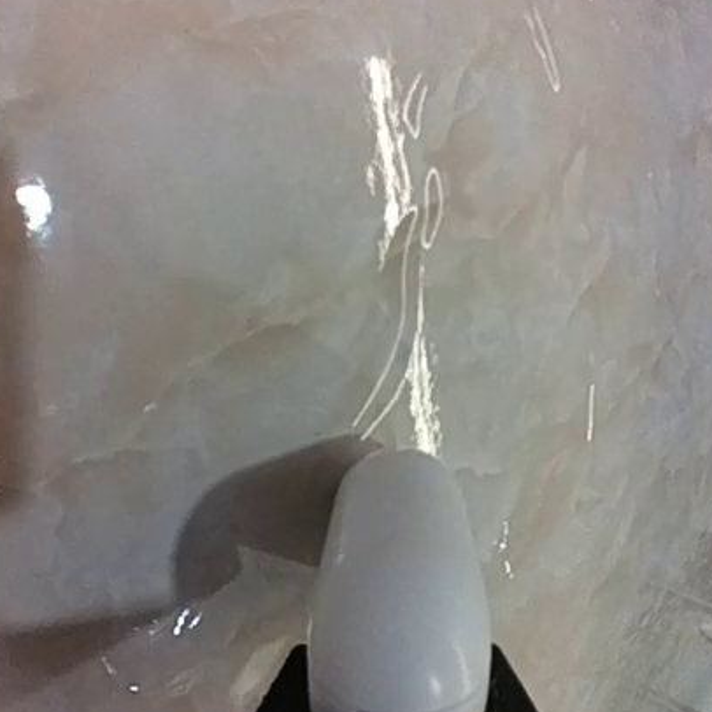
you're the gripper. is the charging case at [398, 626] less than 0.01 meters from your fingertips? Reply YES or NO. NO
